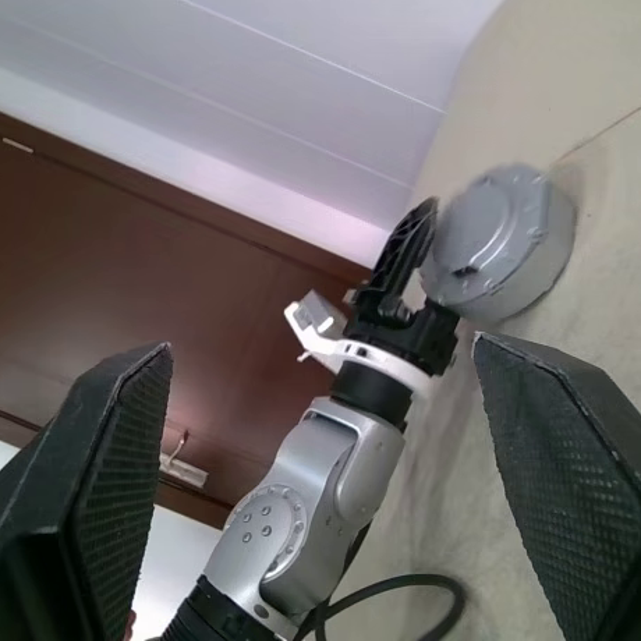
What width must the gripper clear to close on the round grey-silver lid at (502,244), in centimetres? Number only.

7.4

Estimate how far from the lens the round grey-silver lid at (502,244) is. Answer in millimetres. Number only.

291

